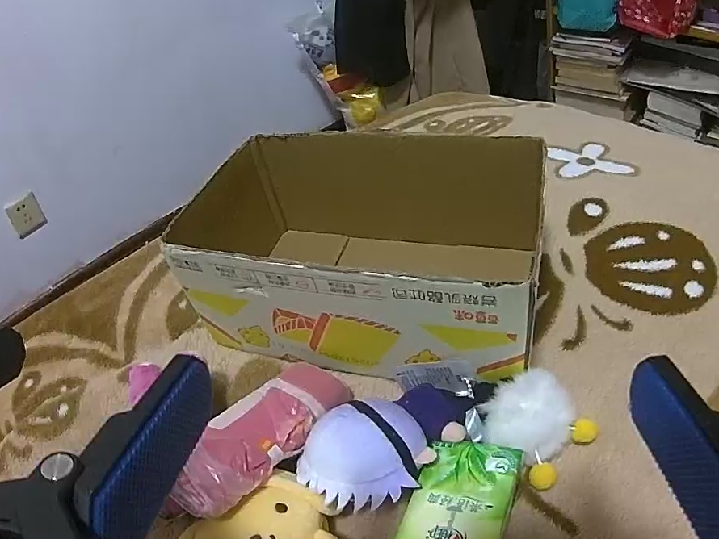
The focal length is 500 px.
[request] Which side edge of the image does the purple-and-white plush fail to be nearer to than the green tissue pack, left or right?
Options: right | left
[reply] right
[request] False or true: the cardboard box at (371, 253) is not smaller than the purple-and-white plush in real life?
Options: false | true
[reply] true
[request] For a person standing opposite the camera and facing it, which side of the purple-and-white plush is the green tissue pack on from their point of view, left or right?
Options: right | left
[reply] left
